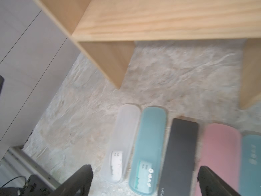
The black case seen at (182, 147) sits 22.0 centimetres from the gripper's fingertips.
